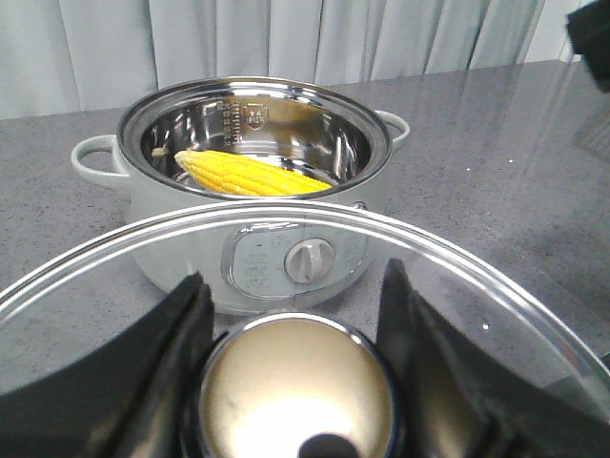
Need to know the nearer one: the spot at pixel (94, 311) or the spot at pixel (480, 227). The spot at pixel (94, 311).
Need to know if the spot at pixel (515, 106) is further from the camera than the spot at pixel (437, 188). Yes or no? Yes.
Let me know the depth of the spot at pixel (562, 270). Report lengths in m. 0.491 m.
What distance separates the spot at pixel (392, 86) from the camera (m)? 0.915 m.
